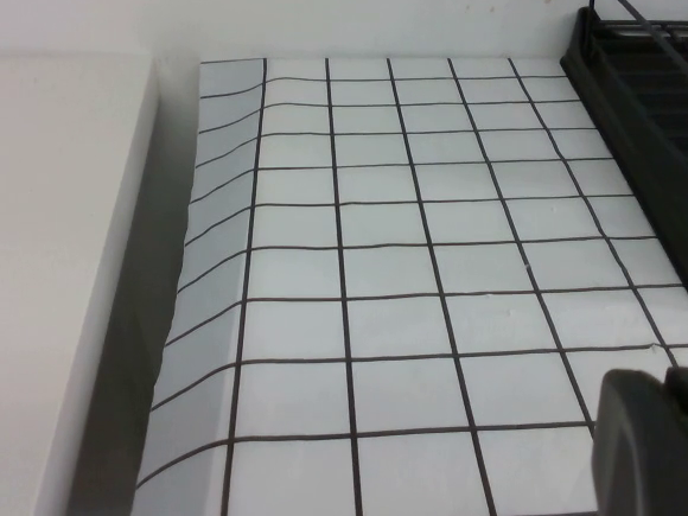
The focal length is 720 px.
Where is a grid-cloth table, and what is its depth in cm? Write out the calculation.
Location: (392, 268)
Edge pixels: (180, 287), (681, 287)
Size in pixels = 681 - 180 = 501 px
Real size ~ 23.1 cm
Depth = focal length * real size / size in pixels = 720 * 23.1 / 501 = 33.2 cm
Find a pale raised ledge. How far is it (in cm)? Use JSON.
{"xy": [59, 278], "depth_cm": 32.2}
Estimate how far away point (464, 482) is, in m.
0.256
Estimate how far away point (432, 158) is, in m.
0.408
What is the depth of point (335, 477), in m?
0.254
